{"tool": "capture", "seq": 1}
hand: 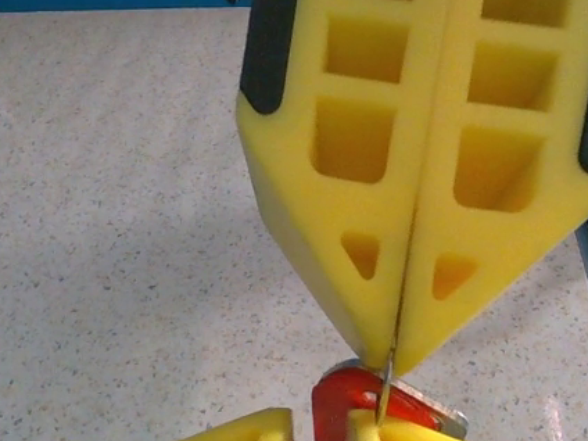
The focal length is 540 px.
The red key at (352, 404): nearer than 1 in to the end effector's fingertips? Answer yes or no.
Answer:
Yes.
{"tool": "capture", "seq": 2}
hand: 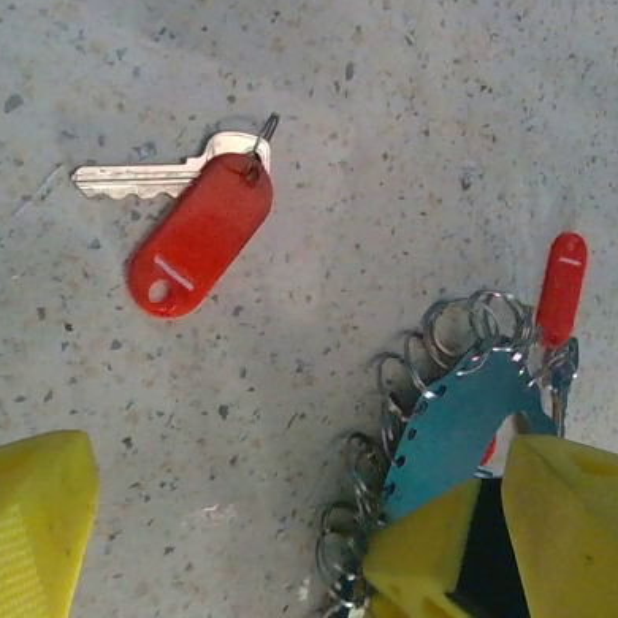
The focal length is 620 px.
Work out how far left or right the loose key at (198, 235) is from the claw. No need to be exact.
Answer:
Left: 1 in.
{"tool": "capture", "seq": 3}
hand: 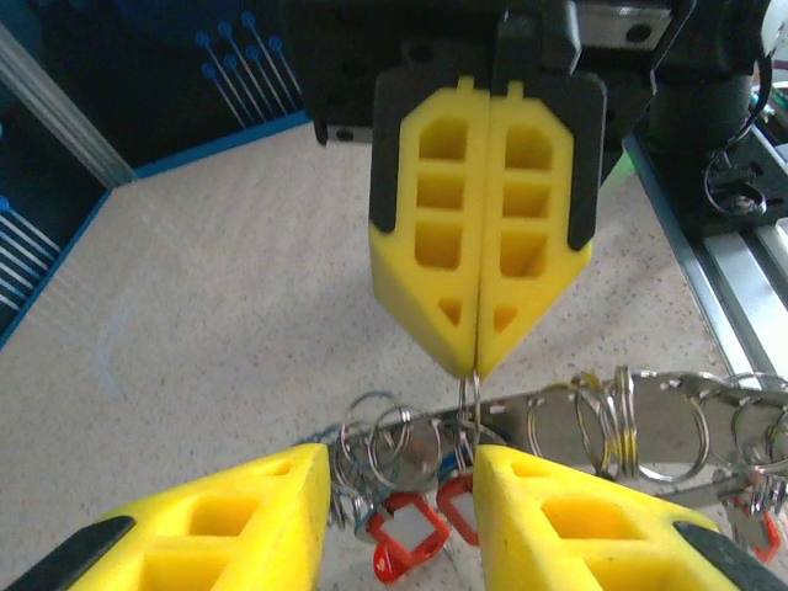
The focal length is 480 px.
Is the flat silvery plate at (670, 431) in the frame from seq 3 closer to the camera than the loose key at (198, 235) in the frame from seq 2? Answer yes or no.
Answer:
Yes.
